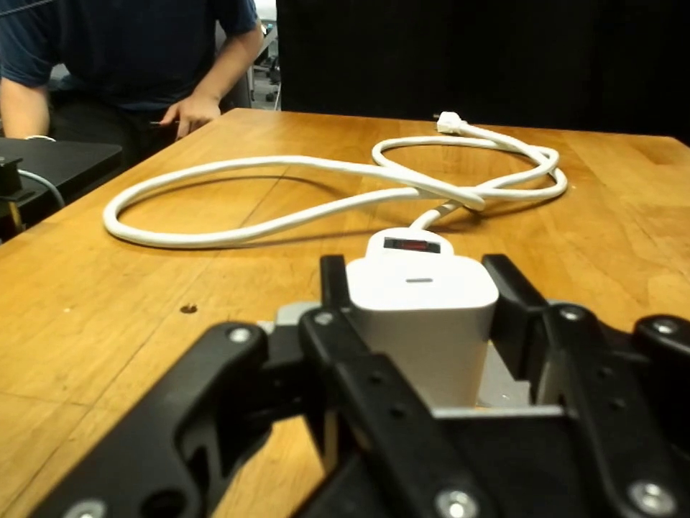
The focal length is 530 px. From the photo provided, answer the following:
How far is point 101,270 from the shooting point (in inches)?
13.20

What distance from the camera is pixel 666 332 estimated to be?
4.53 inches

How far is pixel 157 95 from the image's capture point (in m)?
1.191

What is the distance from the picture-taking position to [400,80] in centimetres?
81.3

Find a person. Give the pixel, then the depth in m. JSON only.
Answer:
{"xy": [122, 65], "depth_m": 1.118}

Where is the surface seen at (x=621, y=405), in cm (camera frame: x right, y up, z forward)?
(4.4, -2.3, 8.4)

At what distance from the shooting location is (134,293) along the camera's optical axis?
0.314 meters

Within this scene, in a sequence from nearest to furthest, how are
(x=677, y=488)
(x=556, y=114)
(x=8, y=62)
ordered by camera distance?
(x=677, y=488) → (x=556, y=114) → (x=8, y=62)

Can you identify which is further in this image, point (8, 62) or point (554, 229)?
point (8, 62)

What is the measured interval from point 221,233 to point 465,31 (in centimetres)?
58.7

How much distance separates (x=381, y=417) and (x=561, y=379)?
0.040m

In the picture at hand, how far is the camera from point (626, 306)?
1.067 ft

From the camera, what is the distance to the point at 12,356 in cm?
26.0

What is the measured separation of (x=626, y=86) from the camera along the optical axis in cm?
79.3

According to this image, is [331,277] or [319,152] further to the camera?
[319,152]

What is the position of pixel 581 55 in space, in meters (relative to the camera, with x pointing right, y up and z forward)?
(0.347, 0.300, 0.783)

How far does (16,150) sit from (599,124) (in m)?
0.785

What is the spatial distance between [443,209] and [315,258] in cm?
11.3
